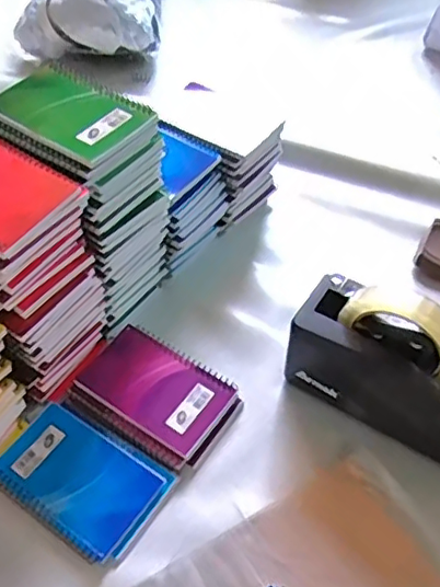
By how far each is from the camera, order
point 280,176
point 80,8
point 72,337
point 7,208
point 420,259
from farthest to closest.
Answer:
point 80,8 > point 280,176 > point 420,259 > point 72,337 > point 7,208

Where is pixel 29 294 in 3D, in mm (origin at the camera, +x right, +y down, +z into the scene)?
(-153, 0, 497)

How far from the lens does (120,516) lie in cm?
51.7

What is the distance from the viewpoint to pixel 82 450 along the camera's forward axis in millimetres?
556

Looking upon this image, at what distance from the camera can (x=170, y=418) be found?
1.867ft

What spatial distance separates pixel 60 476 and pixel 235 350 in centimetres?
20.6

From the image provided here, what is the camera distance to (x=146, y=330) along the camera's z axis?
63.2 centimetres

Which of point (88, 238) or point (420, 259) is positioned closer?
point (88, 238)

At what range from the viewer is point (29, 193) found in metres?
0.469

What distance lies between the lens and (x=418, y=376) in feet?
1.709

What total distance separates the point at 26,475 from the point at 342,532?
10.42 inches

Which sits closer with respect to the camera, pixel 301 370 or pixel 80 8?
pixel 301 370

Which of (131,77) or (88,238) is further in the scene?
(131,77)

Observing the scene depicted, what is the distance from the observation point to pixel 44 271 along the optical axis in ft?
1.642

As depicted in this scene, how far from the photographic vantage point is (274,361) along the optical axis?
0.622 metres

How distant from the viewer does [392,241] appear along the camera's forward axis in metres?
0.736

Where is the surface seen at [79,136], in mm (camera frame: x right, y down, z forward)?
(-114, -127, 500)

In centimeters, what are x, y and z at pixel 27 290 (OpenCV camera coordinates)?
(-15.3, -0.2, 49.3)

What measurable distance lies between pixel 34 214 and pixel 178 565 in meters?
0.292

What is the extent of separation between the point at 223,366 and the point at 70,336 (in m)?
0.152

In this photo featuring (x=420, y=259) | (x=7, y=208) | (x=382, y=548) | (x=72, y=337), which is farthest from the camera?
(x=420, y=259)

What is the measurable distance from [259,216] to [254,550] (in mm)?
399

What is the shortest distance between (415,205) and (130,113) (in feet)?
1.315
